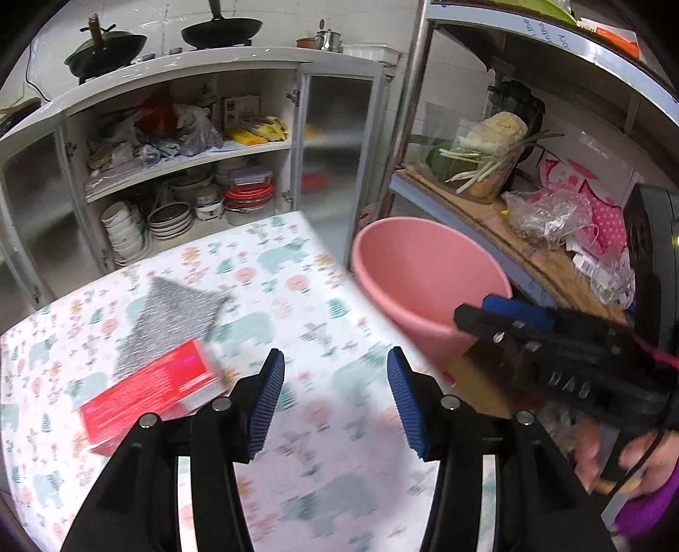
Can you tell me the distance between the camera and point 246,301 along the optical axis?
10.12 inches

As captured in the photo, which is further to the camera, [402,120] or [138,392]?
[402,120]

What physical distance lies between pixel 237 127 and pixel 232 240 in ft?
3.032

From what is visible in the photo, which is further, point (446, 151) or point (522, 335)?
point (446, 151)

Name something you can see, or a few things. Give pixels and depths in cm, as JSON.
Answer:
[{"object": "bucket", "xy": [424, 271], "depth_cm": 44.5}, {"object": "metal rack", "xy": [460, 224], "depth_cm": 41.4}, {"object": "red box", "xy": [151, 392], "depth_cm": 14.4}, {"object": "flower-patterned table", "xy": [296, 297], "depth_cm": 27.0}, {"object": "grey striped cloth", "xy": [174, 322], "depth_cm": 21.5}, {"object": "open white cupboard", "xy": [178, 161], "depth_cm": 69.2}]

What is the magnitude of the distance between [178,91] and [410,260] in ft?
3.789

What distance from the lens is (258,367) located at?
210 millimetres

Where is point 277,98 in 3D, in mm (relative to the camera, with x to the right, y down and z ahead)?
(-238, -741, 807)

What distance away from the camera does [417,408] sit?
3.05 inches

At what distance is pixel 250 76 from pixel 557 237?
1.319 metres

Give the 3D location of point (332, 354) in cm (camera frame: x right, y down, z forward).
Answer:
(-0.5, 5.9, 22.8)

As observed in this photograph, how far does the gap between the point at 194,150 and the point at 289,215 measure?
0.675 meters

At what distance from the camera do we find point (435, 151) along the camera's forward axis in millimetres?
420

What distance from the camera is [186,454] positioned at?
0.204 ft

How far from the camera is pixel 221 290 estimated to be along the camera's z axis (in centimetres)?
26.1

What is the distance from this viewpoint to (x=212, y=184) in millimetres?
1007

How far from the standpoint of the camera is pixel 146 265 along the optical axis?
0.837ft

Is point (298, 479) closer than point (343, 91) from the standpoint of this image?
Yes
